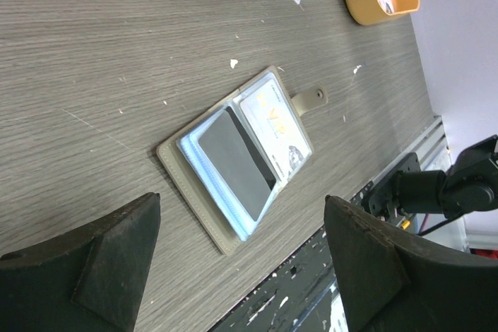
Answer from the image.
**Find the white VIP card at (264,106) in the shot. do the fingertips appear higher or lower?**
lower

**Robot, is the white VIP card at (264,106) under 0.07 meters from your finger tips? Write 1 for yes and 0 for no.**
0

